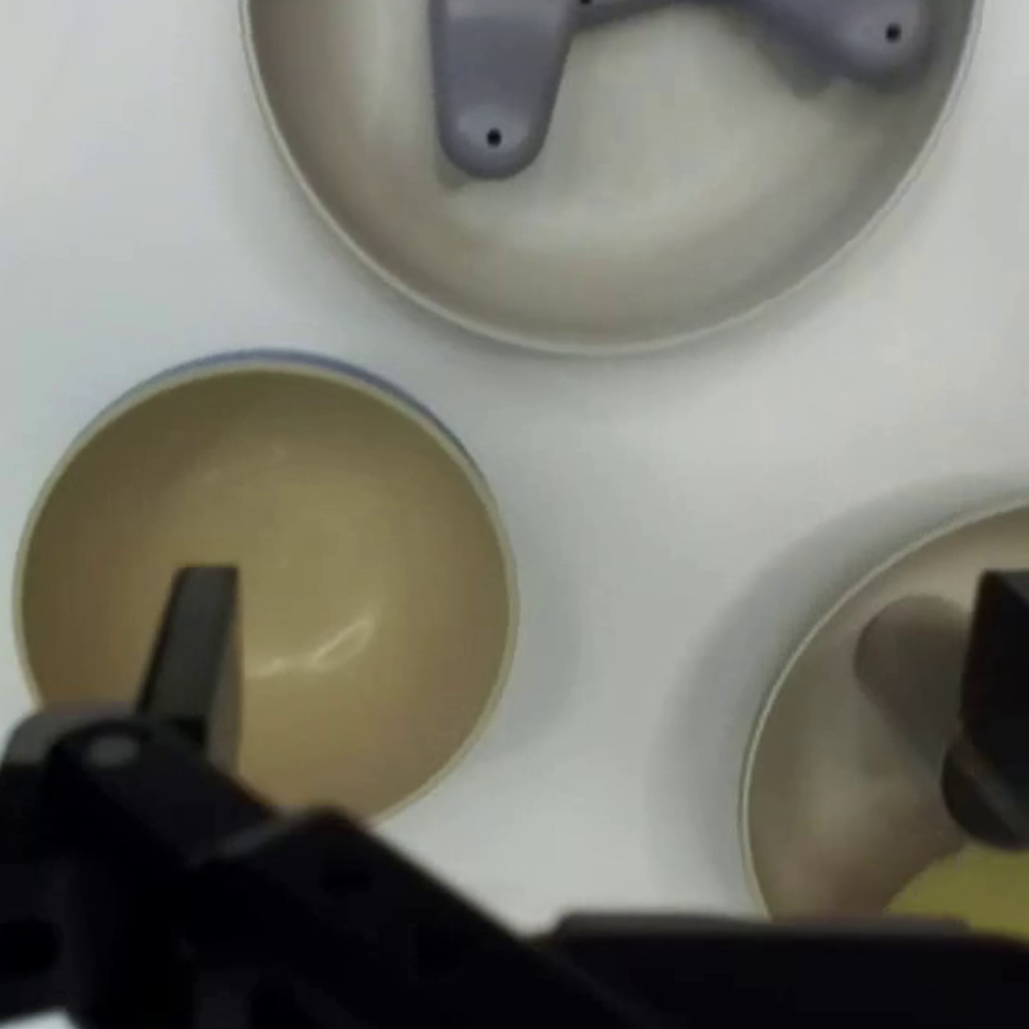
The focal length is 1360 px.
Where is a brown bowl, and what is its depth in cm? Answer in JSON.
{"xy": [349, 538], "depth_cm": 46.6}
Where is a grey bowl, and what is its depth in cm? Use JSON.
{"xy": [622, 230], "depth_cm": 46.0}
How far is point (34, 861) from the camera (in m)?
0.11
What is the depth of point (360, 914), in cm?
8.8
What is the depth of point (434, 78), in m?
0.42
